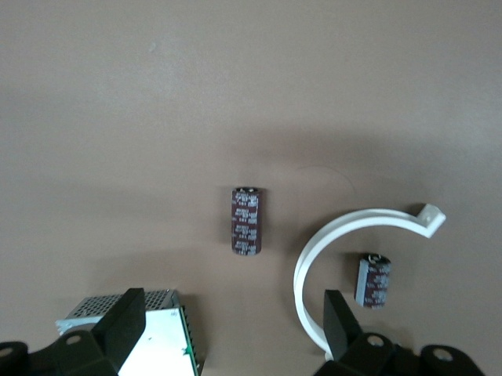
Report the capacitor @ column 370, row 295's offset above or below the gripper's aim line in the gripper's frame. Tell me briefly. Shift 5.0 cm down.
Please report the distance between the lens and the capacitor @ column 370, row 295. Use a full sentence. Judging by eye, the capacitor @ column 370, row 295 is 29.2 cm from the camera.
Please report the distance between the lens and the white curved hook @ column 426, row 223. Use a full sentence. Judging by eye, the white curved hook @ column 426, row 223 is 28.1 cm from the camera.
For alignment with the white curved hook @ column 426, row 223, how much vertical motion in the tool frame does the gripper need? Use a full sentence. The gripper-frame vertical offset from the gripper line to the white curved hook @ column 426, row 223 comes out to 2.2 cm up.
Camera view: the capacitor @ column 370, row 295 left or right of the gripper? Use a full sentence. Aligning the TCP with the capacitor @ column 370, row 295 requires a shift to the right.
